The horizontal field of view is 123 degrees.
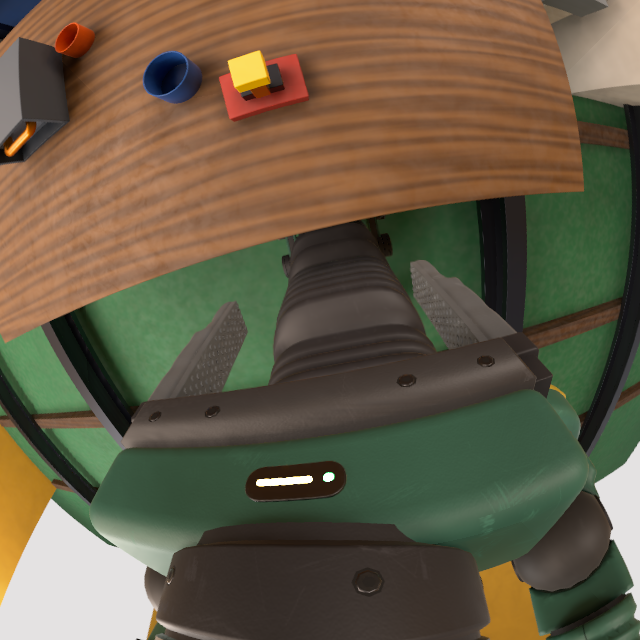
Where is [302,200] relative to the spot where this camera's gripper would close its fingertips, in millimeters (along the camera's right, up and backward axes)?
(-35, 203, -326)

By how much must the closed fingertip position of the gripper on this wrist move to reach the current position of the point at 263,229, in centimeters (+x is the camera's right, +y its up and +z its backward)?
(-10.9, 15.6, -34.9)

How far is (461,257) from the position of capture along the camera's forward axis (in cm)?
134.1

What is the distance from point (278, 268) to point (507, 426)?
1.37 meters

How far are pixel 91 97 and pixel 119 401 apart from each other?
5.901ft

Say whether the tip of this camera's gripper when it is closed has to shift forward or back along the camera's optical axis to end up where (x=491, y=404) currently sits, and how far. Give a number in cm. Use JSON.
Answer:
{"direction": "back", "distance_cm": 13.3}

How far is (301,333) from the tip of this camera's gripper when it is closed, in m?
0.37

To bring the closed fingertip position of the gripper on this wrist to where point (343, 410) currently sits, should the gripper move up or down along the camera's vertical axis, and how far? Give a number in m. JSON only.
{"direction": "down", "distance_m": 0.034}

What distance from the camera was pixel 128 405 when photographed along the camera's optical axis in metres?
1.67

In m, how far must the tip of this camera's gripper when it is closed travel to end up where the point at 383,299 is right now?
0.36

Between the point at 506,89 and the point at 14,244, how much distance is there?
127.3 cm

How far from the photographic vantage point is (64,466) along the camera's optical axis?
2.09m

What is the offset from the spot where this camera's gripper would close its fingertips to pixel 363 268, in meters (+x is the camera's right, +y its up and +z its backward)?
(0.089, 0.096, -0.437)

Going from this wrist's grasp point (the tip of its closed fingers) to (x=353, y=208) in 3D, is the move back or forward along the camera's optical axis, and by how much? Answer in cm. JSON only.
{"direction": "forward", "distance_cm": 33.3}

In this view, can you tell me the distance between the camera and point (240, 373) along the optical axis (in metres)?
1.64

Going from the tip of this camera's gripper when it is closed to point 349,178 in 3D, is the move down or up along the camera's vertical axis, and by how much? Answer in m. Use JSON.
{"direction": "up", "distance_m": 0.240}

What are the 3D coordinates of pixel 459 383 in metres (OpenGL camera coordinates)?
(0.031, -0.014, -0.061)

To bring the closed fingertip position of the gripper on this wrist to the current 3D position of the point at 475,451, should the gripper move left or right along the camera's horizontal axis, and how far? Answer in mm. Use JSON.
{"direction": "right", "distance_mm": 24}

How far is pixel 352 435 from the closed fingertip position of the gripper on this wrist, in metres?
0.13

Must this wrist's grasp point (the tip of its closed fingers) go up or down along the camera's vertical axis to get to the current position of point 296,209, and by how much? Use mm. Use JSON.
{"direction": "up", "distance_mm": 188}
